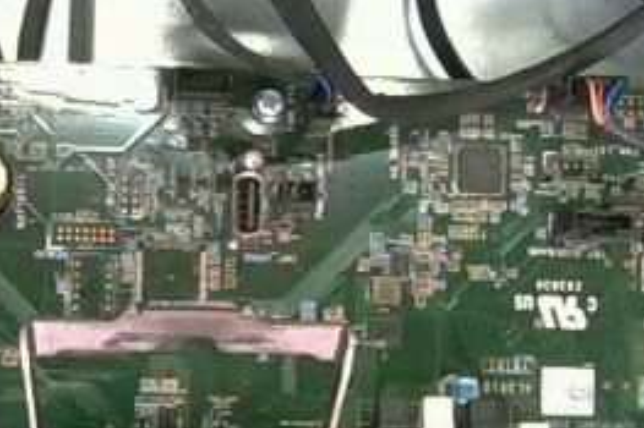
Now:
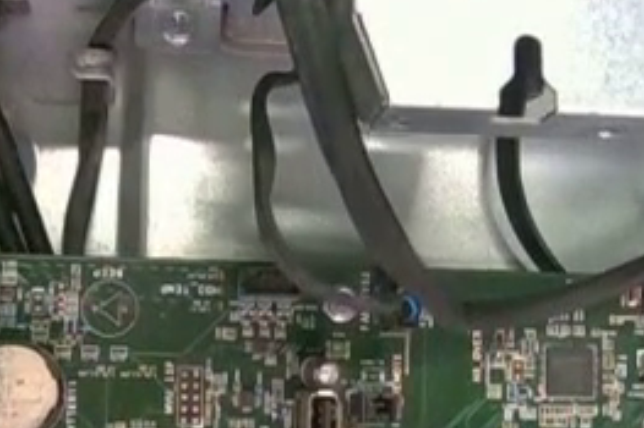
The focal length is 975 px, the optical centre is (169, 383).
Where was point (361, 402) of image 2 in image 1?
[284, 189]
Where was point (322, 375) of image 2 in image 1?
[247, 160]
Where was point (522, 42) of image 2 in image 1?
out of view
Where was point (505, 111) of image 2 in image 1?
out of view
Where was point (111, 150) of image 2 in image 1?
out of view
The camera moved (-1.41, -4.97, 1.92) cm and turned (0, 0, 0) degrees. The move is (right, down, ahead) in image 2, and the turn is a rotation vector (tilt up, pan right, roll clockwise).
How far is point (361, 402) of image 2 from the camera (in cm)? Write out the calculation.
Same point in image 1: (284, 189)
Lens distortion: small
Corrected for the turn = (284, 189) rotated by (0, 0, 0) degrees = (284, 189)
Shift in y = 189 − 402 = -213 px
Pixels from centre = 189 − 383 = -194 px
Depth = (focal length × move down − pixels from centre × move ahead) ÷ shift = (975 × (-4.97) − (-194) × 1.92) ÷ (-213) = (-4845.75 − (-372.48)) ÷ (-213) = -4473.27 ÷ (-213) = 21.0 cm
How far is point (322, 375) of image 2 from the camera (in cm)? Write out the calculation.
Same point in image 1: (247, 160)
Lens distortion: small
Corrected for the turn = (247, 160) rotated by (0, 0, 0) degrees = (247, 160)
Shift in y = 160 − 375 = -215 px
Pixels from centre = 160 − 383 = -223 px
Depth = (focal length × move down − pixels from centre × move ahead) ÷ shift = (975 × (-4.97) − (-223) × 1.92) ÷ (-215) = (-4845.75 − (-428.16)) ÷ (-215) = -4417.59 ÷ (-215) = 20.5 cm
